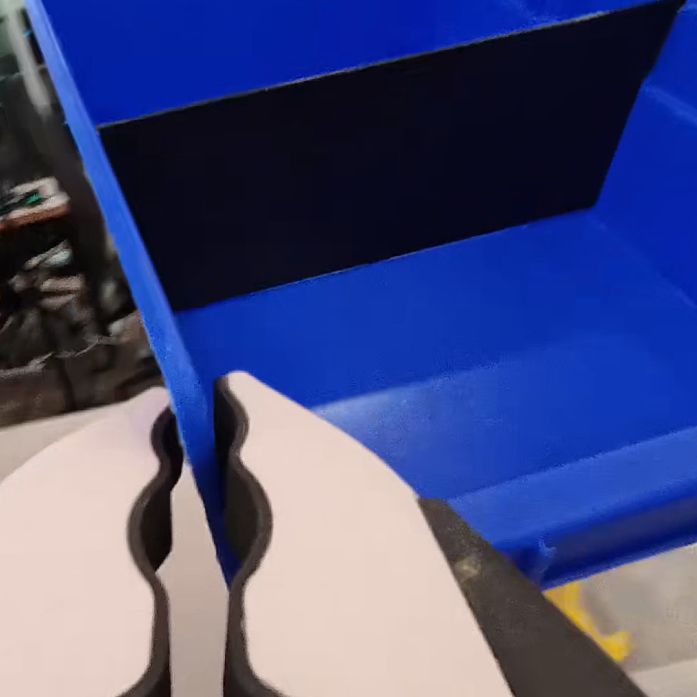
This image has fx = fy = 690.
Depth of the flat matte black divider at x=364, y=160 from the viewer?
approximately 0.252 m

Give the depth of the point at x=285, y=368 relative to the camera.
approximately 0.239 m

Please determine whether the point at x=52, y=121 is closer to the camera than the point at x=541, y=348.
nope

